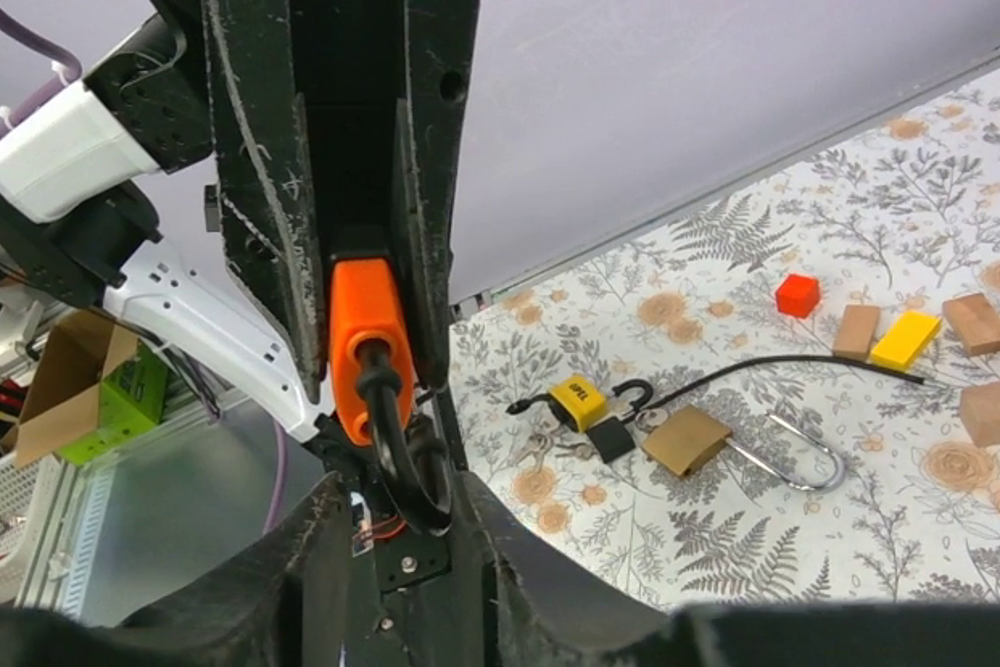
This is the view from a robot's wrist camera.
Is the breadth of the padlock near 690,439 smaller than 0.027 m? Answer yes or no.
No

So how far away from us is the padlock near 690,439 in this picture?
It's roughly 0.557 m from the lens.

